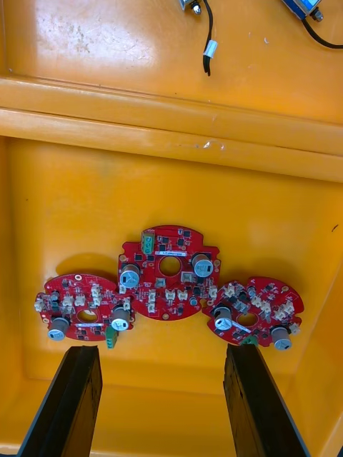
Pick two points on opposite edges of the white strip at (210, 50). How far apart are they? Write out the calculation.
Actual span ≈ 1.1 cm
Opposite edges: (208, 56), (214, 41)
Apparent span = √((214 − 208)² + (56 − 41)²) = 16 px
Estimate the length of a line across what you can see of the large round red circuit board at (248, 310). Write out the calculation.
Actual span ≈ 8.6 cm
Opposite edges: (205, 307), (296, 314)
Apparent span = √((296 − 205)² + (314 − 307)²) = 91 px
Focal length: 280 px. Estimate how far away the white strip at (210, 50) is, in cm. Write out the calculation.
Depth = focal length × actual span / apparent span = 280 × 1.1 / 16 = 19.2 cm
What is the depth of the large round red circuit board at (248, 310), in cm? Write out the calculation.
Depth = focal length × actual span / apparent span = 280 × 8.6 / 91 = 26.5 cm
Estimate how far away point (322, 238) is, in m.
0.252
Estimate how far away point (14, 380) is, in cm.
29.9
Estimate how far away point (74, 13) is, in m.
0.191
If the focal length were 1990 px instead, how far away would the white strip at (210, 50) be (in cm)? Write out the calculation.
Depth = focal length × actual span / apparent span = 1990 × 1.1 / 16 = 136.8 cm
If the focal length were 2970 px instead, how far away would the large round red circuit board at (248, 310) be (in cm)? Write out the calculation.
Depth = focal length × actual span / apparent span = 2970 × 8.6 / 91 = 280.7 cm
